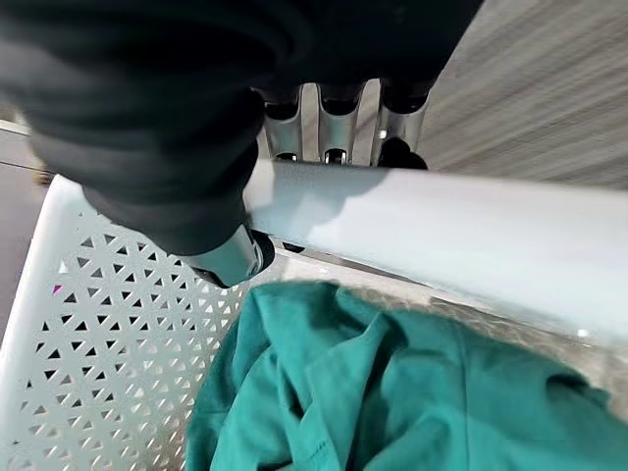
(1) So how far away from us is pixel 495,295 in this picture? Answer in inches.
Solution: 2.9 in
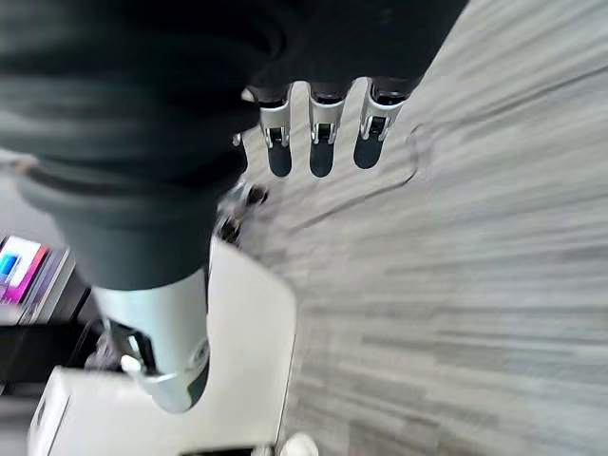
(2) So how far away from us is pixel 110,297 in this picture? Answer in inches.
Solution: 3.9 in
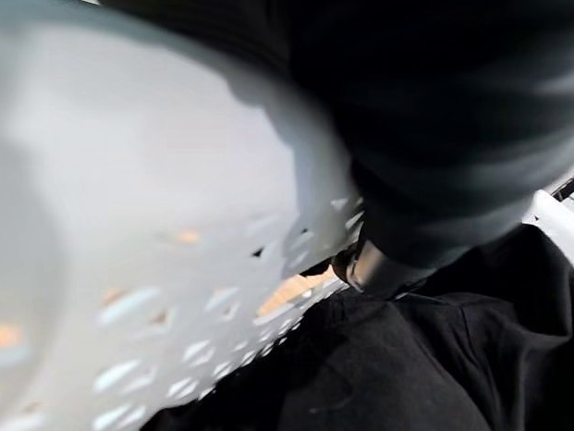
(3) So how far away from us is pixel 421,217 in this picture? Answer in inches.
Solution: 2.7 in
